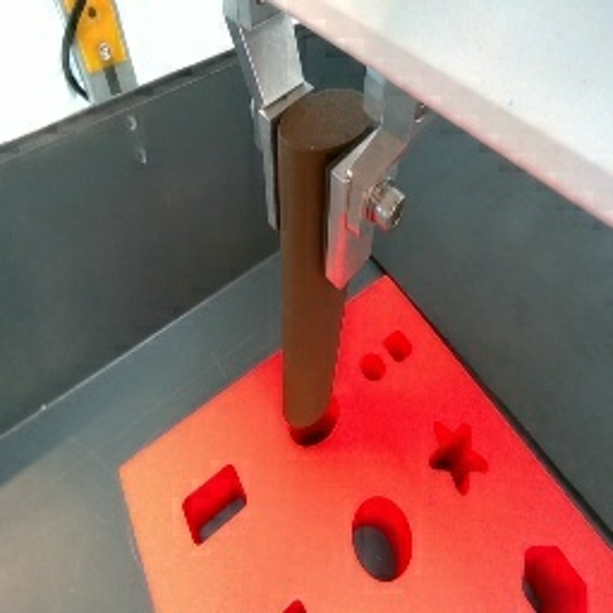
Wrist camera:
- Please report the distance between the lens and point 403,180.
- Maybe 15 inches.
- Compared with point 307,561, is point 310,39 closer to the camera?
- no
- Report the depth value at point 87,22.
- Point 87,22 sits about 11 inches away.
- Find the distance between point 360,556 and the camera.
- That's 10 inches.
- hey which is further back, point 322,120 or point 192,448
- Point 192,448, it's more distant.
